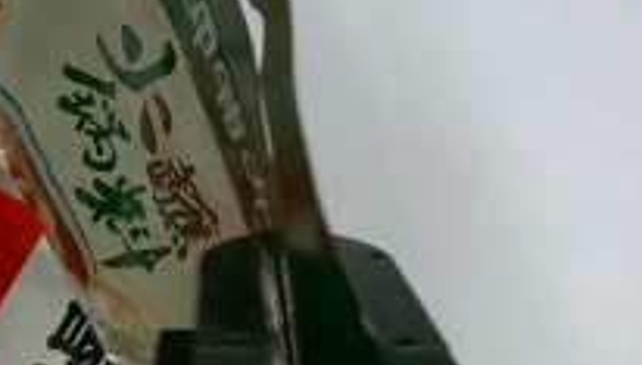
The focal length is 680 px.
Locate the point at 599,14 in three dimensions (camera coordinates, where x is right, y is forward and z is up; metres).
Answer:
(0.151, 0.406, 0.091)

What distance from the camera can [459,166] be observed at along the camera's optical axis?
1.086ft

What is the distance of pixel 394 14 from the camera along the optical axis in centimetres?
34.9

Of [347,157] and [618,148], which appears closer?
[347,157]

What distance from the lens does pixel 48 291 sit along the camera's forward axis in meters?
0.226

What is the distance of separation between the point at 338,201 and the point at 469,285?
0.231 feet

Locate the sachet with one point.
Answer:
[135,110]

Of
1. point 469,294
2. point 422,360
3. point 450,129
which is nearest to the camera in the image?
point 422,360

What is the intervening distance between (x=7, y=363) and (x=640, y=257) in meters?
0.299

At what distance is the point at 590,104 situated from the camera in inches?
14.91

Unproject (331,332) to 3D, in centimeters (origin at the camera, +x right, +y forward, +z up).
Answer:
(0.1, 8.0, -1.8)

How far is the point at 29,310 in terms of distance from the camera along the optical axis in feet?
0.721

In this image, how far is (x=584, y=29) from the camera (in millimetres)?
397

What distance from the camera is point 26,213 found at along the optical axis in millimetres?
237

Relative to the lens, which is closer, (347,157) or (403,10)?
(347,157)

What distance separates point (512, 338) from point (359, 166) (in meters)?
0.102

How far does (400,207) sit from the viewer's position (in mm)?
310
